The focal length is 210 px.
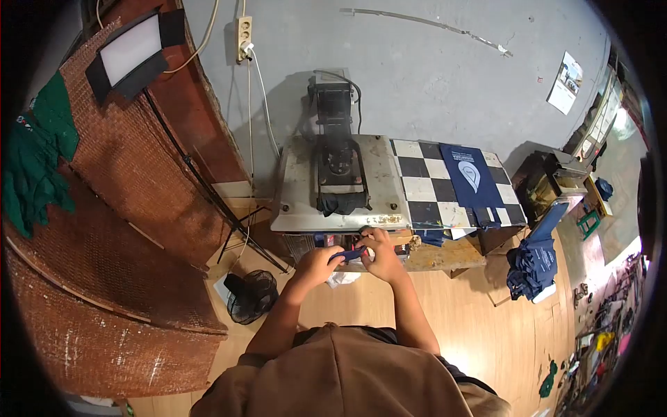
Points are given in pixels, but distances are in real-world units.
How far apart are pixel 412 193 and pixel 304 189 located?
18.89 inches

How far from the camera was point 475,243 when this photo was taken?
1.188 meters

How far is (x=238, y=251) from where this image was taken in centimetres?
155.9

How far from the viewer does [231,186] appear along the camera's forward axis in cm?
167.4

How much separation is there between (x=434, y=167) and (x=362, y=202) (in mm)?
655

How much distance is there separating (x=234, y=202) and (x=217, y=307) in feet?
3.091

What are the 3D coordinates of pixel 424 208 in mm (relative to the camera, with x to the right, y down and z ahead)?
(386, 8, 810)

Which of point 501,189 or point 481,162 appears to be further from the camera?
point 481,162

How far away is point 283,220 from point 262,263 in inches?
44.11

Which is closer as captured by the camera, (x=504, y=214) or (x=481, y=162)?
(x=504, y=214)

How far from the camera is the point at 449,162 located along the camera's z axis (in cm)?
96.3

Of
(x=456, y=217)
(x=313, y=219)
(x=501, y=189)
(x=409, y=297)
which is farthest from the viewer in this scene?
(x=501, y=189)

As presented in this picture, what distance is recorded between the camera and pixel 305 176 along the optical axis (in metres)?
0.626

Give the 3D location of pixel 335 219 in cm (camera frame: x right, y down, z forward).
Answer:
(1.5, 3.4, 55.1)

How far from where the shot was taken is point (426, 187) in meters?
0.854

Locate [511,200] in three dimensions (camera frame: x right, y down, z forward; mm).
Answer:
(964, -34, 828)

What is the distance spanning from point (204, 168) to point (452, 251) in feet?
6.434

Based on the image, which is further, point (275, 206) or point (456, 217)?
point (456, 217)

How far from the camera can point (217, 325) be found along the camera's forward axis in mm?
1108

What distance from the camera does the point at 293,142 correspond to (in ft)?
2.398

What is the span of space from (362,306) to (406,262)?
1.597 ft

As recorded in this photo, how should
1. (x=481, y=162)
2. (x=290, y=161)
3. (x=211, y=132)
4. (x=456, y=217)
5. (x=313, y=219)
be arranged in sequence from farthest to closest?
(x=211, y=132), (x=481, y=162), (x=456, y=217), (x=290, y=161), (x=313, y=219)

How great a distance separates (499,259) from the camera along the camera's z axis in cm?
151.0
